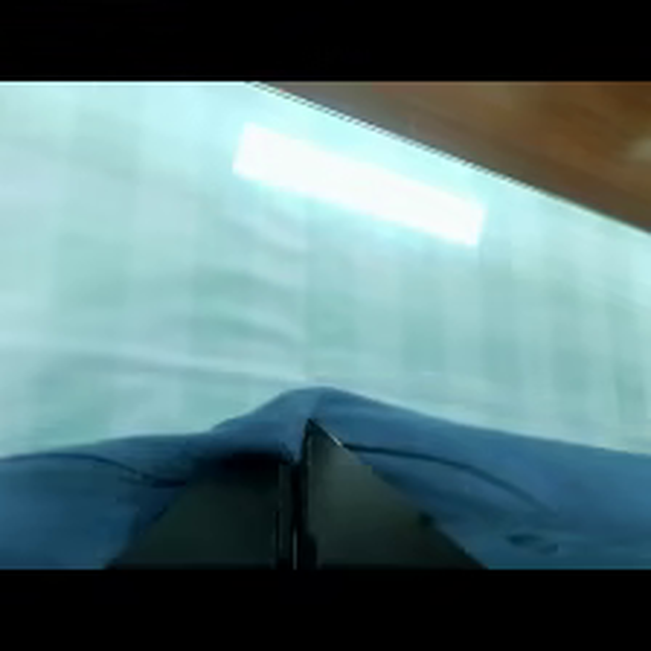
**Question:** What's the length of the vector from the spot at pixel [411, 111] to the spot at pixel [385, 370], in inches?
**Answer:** about 8.4 inches

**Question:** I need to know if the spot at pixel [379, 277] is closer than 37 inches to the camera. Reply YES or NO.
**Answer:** YES

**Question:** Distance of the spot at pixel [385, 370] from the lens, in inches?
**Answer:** about 18.1 inches

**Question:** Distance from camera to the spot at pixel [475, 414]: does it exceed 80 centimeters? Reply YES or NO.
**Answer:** NO

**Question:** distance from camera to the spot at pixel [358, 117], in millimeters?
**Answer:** about 509 millimeters

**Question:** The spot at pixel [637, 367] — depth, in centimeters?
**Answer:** about 59.9 centimeters

